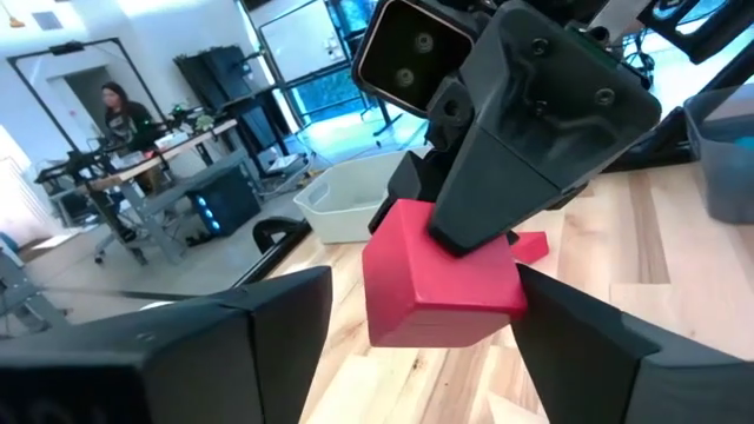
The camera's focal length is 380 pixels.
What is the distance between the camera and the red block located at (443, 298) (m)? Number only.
0.084

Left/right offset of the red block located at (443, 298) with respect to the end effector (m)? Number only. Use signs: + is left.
-0.004

